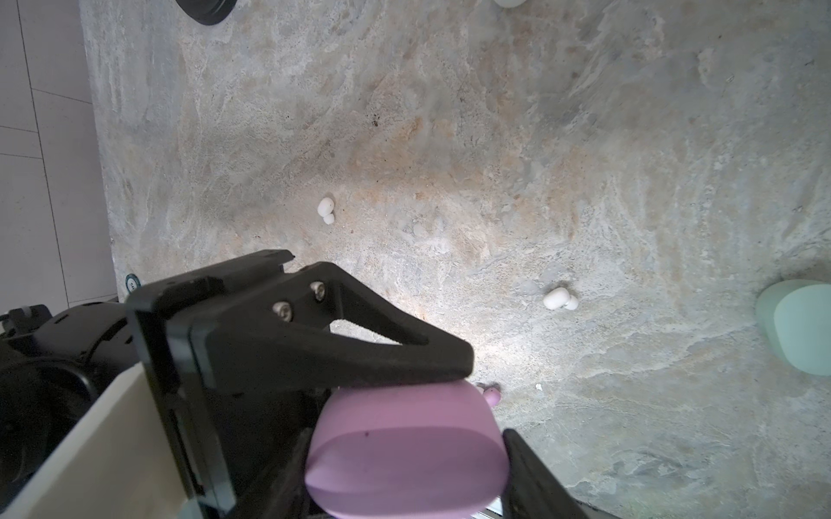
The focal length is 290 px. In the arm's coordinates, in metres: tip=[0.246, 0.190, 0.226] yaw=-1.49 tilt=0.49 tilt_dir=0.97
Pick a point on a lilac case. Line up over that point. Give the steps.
Lilac case: pixel (407, 443)
Spot straight below the gripper: (404, 441)
Offset right in the picture ≈ 0.006 m
Offset up in the picture ≈ 0.012 m
Picture right, in the arm's axes = (cos(yaw), sin(yaw)) = (cos(-1.49), sin(-1.49)) = (0.081, -0.997)
Picture up, in the arm's axes = (-sin(yaw), cos(yaw)) = (0.997, 0.081)
Move = offset right × picture right + offset up × picture up = 0.006 × (0.081, -0.997) + 0.012 × (0.997, 0.081) = (0.012, -0.005) m
Goal = tip + move = (0.246, 0.190) + (0.012, -0.005) = (0.258, 0.185) m
Distance to move = √(0.012² + (-0.005)²) = 0.013 m
Already lined up (within 0.02 m)? 0.013 < 0.02, so yes
